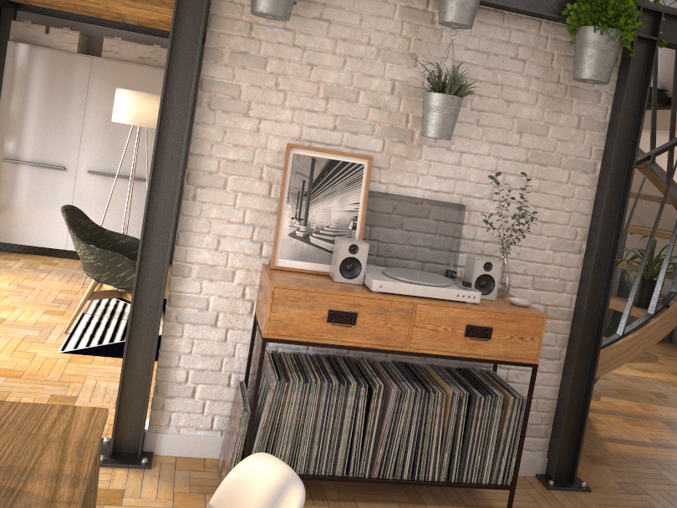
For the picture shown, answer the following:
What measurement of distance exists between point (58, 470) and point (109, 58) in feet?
20.1

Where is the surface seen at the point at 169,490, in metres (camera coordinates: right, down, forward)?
(-0.72, 1.00, 3.28)

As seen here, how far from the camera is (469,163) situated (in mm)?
3634

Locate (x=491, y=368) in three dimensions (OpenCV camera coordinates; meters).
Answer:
(0.79, 0.59, 3.85)

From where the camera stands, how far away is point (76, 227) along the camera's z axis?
5.20 metres

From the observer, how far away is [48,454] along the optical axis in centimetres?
180

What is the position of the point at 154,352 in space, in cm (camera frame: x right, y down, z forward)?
(-83, 44, 342)

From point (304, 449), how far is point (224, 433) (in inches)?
21.9

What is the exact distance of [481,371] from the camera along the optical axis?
3763mm

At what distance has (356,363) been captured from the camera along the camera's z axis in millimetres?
3611

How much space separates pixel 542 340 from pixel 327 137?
4.48 feet

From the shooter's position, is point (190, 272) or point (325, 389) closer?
point (325, 389)

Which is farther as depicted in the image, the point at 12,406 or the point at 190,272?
the point at 190,272

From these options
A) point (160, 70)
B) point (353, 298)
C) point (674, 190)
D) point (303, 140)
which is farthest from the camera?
point (160, 70)

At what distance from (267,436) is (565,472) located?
5.71ft

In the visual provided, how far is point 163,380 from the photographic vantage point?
11.6 feet

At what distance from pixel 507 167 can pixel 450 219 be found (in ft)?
1.31

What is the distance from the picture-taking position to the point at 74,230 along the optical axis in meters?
5.09

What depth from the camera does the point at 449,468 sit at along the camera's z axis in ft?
11.2

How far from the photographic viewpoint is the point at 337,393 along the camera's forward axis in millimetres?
3250

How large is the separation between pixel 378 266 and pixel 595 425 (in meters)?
2.32

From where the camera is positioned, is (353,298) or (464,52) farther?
(464,52)

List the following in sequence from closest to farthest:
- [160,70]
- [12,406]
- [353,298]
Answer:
[12,406], [353,298], [160,70]
